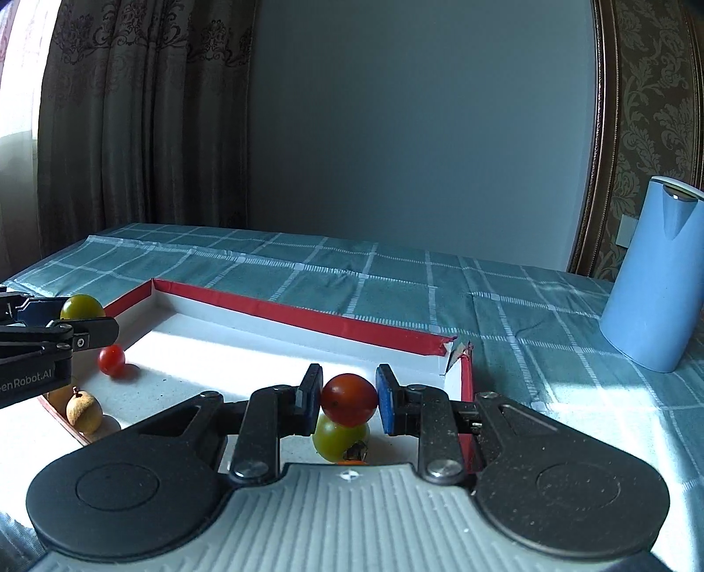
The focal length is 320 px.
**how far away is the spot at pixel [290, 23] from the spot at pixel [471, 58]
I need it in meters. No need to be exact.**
0.69 m

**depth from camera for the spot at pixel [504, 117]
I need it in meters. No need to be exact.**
0.80 m

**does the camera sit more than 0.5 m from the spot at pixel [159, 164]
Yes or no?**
yes

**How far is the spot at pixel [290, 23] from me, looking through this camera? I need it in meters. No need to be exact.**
0.93 m

